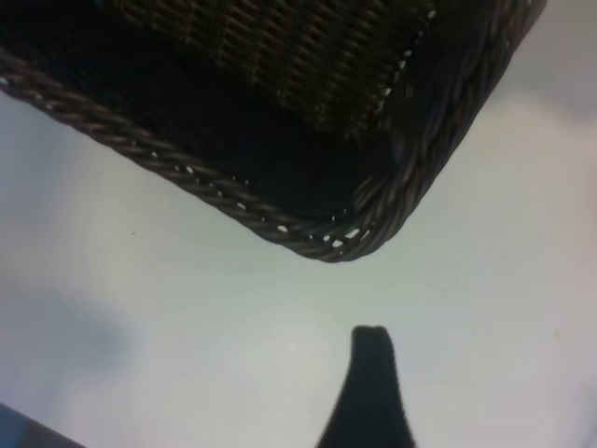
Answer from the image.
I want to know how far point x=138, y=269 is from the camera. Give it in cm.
37.8 cm, roughly.
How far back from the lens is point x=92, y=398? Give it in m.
Looks like 0.384 m.
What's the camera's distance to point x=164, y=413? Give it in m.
The camera is 0.377 m from point x=164, y=413.
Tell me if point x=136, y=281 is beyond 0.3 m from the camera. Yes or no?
Yes
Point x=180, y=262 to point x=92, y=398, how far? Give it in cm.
Close to 13.0 cm.
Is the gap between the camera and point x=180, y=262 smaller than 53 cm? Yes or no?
Yes
